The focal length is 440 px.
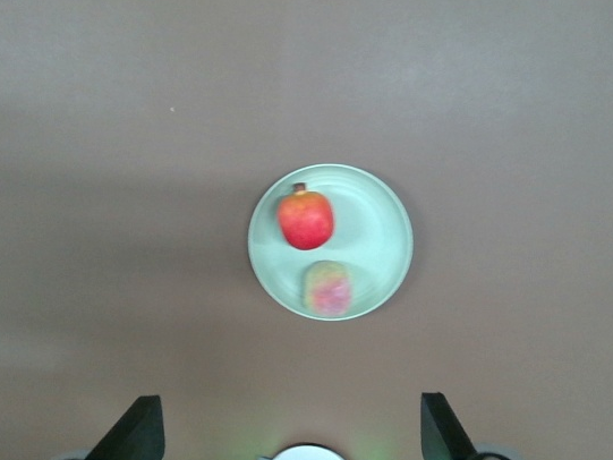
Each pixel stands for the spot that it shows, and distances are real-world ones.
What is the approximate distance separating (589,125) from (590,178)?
0.230 feet

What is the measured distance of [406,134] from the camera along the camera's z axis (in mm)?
588

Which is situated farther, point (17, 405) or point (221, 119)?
point (17, 405)

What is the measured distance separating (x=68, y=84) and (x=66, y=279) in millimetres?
293

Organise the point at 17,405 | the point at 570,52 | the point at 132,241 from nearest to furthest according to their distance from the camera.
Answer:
the point at 570,52
the point at 132,241
the point at 17,405

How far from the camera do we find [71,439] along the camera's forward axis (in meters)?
0.77

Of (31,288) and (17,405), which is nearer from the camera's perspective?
(31,288)

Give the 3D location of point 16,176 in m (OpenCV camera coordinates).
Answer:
(-0.430, -0.079, 0.662)

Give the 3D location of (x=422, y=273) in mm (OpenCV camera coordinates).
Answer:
(168, 64, 630)

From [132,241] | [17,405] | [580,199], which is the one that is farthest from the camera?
[17,405]

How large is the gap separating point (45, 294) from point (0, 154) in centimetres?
22.1

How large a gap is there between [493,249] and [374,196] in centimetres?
18.6

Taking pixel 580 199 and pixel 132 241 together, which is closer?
pixel 580 199

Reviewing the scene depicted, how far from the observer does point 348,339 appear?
66.7 cm

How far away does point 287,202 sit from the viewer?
0.57 meters

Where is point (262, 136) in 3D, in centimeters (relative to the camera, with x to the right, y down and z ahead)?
(-6.0, -12.8, 61.1)

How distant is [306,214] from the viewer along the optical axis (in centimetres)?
55.5

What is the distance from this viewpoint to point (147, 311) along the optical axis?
2.271 feet

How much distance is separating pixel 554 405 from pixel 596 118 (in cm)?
42.8

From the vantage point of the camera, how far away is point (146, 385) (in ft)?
2.38

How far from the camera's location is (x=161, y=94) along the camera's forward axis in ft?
2.01

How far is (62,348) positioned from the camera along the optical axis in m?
0.73

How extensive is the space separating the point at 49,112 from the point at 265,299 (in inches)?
16.09
